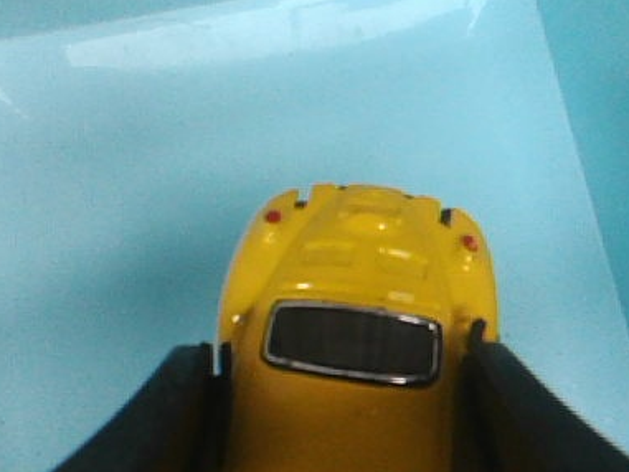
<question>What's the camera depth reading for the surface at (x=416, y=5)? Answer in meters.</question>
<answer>0.301 m</answer>
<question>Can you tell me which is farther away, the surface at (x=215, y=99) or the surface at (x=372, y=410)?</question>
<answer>The surface at (x=215, y=99)</answer>
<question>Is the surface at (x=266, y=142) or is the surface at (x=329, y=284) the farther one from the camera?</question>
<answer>The surface at (x=266, y=142)</answer>
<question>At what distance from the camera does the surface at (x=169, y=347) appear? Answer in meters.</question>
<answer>0.277 m</answer>
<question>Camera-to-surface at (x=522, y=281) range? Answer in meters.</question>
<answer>0.282 m</answer>
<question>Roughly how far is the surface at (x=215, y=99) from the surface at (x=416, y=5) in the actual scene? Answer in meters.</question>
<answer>0.084 m</answer>
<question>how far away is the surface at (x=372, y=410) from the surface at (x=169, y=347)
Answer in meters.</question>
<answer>0.175 m</answer>
